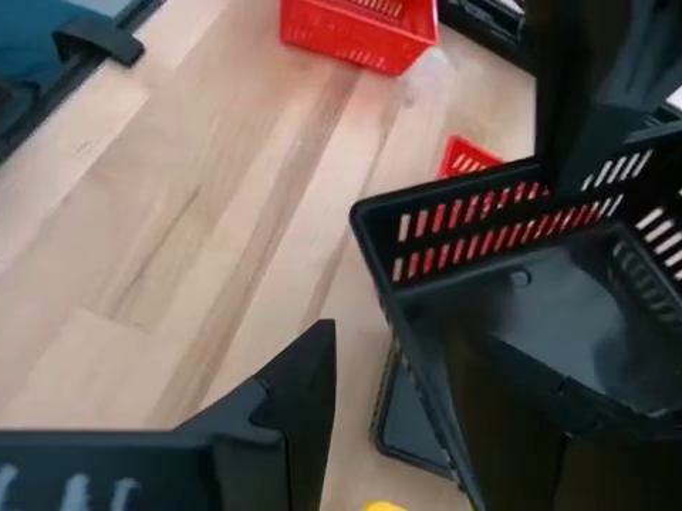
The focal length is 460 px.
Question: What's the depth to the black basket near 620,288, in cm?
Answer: The estimated depth of the black basket near 620,288 from the camera is 20.2 cm.

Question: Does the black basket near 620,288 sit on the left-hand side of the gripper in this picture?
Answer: No.

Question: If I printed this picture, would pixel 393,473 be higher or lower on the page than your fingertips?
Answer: In the picture, pixel 393,473 appears lower than the fingertips.

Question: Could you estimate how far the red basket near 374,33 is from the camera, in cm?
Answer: The red basket near 374,33 has a depth from the camera of 40.9 cm.

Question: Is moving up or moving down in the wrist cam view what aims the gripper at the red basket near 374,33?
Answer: To face the red basket near 374,33 head-on, the arm should shift in its camera frame up.

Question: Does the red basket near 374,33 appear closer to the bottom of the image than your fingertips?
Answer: No.

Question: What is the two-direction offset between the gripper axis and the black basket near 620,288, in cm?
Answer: To center the black basket near 620,288 on the tool axis, the gripper moves 11.1 cm to the right and 2.8 cm down.

